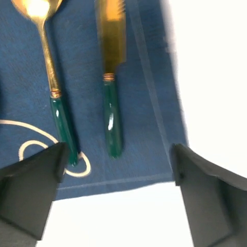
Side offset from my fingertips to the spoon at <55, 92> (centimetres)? 5.3cm to the left
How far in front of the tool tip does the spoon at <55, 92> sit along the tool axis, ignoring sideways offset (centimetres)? approx. 4.4cm
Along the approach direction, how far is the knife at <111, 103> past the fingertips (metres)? approx. 0.042m
